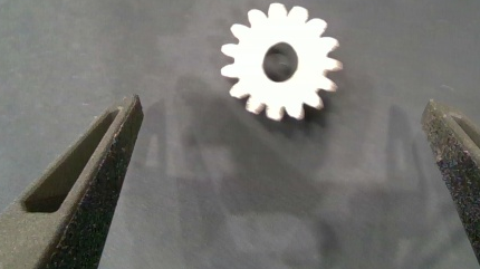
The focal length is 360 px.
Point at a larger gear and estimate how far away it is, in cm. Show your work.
Location: (278, 29)
Edge pixels: (265, 107), (299, 6)
Apparent size = √((299 - 265)² + (107 - 6)²) = 107 px
True size ≈ 3.9 cm
Depth = focal length · true size / apparent size = 360 · 3.9 / 107 = 13.1 cm
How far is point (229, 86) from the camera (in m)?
0.158
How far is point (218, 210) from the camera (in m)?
0.162
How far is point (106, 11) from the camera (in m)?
0.154
